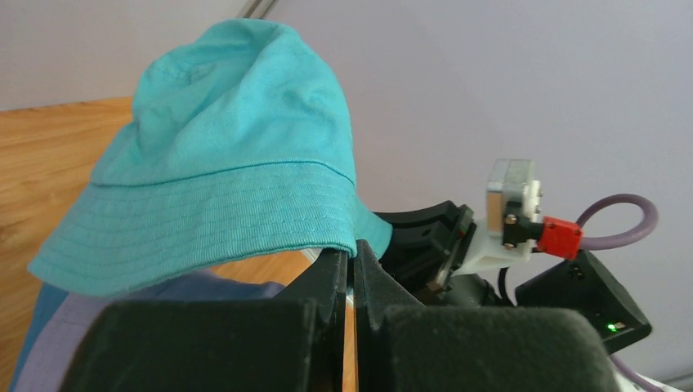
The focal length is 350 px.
From the viewpoint of this photo, the spot at pixel (461, 112) is 0.606 metres away.
Comparing how far the spot at pixel (571, 233) and the spot at pixel (38, 147) are from the camera, the farther is the spot at pixel (38, 147).
From where the picture was taken, the spot at pixel (529, 89) is about 0.559 metres away.
From the viewpoint of this photo, the spot at pixel (633, 104) is 0.521 metres away.
The distance from the spot at pixel (461, 112) to the spot at pixel (529, 89) is 0.109 metres.
The spot at pixel (554, 86) has a depth from the camera of 0.546 metres.
